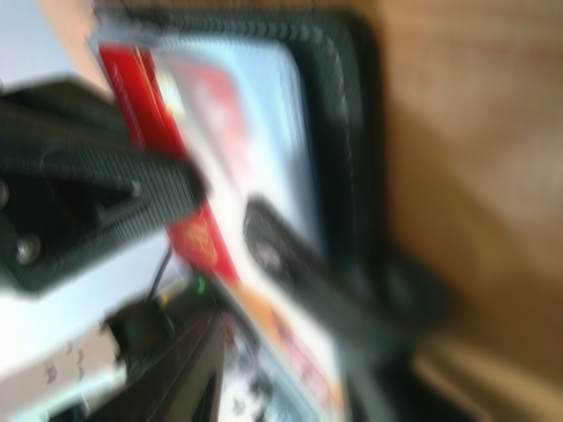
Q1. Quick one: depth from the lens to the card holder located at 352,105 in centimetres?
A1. 4.8 centimetres

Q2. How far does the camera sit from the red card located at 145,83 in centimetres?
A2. 9.0 centimetres

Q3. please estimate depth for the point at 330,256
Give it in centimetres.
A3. 7.3 centimetres

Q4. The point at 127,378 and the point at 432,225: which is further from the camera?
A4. The point at 127,378

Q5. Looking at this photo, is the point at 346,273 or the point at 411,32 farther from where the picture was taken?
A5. The point at 346,273

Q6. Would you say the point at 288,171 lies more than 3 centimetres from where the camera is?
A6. Yes

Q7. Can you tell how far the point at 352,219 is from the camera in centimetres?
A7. 6.2 centimetres

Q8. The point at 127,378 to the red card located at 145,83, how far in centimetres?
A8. 43.4 centimetres

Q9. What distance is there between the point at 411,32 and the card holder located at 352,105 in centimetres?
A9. 1.3 centimetres

